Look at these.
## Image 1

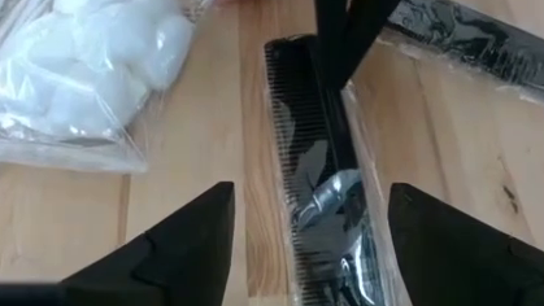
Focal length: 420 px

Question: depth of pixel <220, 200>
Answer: 9.2 centimeters

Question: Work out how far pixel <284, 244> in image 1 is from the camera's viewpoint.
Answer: 15.5 centimeters

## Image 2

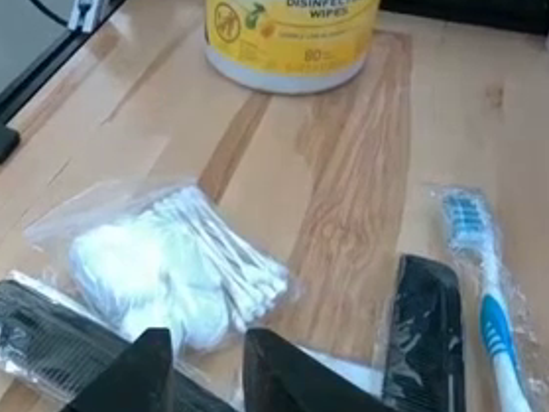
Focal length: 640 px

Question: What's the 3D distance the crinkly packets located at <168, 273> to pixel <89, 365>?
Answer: 5.4 centimeters

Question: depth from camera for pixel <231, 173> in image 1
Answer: 16.5 centimeters

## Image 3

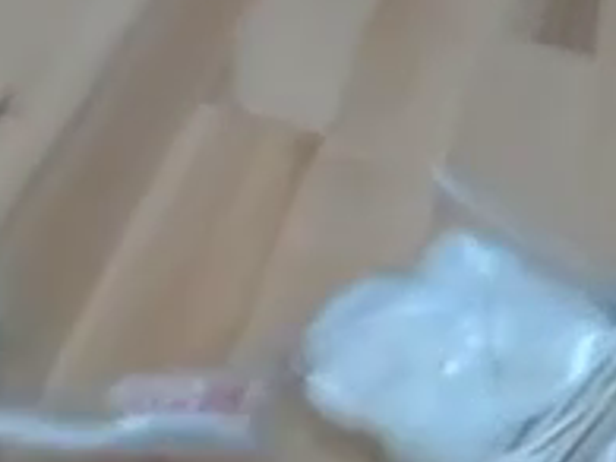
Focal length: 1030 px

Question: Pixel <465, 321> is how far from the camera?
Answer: 27.4 centimeters

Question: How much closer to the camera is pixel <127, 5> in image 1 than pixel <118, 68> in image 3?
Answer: 20.1 centimeters

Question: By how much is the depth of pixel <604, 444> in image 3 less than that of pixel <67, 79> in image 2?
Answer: 15.5 centimeters

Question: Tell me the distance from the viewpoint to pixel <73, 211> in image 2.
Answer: 31.8 centimeters

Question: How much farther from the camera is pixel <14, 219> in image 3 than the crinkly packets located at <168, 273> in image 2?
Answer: 4.9 centimeters

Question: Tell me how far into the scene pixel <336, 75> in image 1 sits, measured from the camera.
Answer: 16.0 centimeters

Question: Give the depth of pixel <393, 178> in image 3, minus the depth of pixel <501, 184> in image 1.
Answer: 18.0 centimeters

